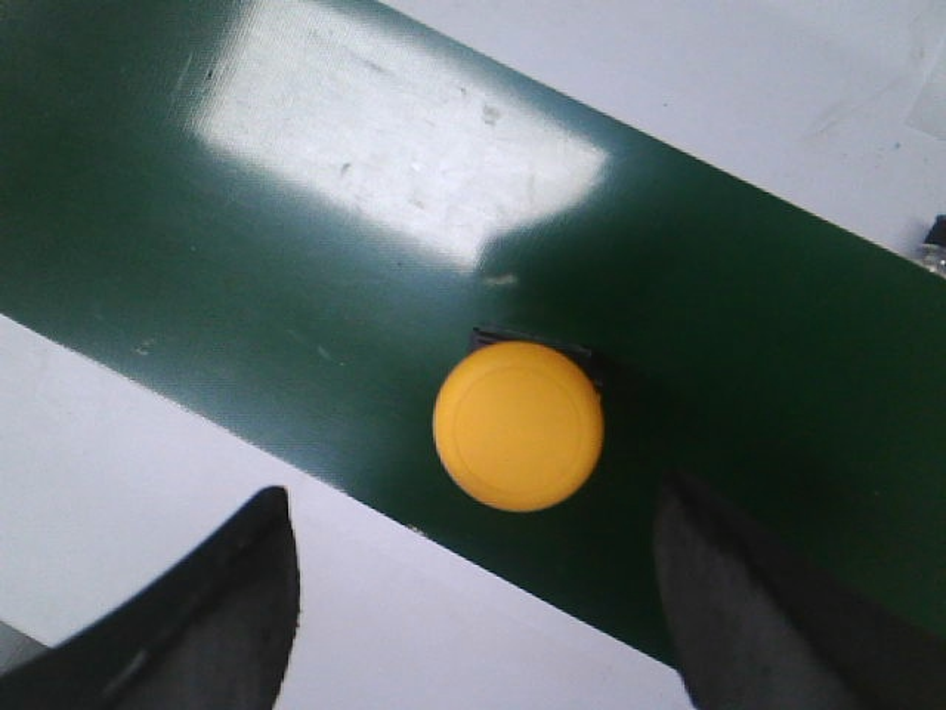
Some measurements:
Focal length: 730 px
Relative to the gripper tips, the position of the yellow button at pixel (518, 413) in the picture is higher.
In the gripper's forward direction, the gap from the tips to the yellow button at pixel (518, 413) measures 34 millimetres.
